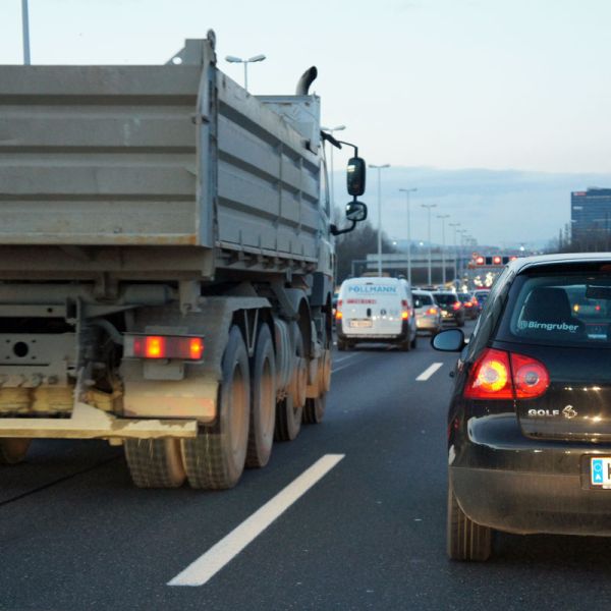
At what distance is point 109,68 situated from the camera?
22.4ft

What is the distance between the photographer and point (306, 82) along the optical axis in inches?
516

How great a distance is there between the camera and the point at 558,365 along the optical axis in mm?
5289

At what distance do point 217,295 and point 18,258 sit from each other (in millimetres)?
1578

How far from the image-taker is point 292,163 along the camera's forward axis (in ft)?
33.4

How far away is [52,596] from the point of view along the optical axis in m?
5.27

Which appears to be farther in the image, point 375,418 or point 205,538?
point 375,418

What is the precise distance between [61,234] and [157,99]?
0.93 metres

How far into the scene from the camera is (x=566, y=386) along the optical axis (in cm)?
525

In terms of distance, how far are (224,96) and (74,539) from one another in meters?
2.77

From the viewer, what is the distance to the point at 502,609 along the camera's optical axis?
16.4 feet

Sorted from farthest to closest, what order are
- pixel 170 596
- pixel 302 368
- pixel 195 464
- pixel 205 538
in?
pixel 302 368, pixel 195 464, pixel 205 538, pixel 170 596

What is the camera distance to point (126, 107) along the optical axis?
6863 mm

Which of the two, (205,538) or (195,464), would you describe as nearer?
(205,538)

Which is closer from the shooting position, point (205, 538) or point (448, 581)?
point (448, 581)

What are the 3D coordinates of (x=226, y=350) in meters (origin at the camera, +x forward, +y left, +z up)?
(7.82, 0.51, -0.29)

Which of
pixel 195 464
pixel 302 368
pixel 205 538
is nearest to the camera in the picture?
pixel 205 538

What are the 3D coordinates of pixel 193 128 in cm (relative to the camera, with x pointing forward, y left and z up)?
(683, 62, 99)

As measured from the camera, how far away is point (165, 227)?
6.82 metres

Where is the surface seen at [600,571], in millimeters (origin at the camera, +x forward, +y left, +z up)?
(5703, -1378, -1245)

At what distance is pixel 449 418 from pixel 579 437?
0.79 meters

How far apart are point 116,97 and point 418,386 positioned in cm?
1229

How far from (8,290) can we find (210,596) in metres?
2.93
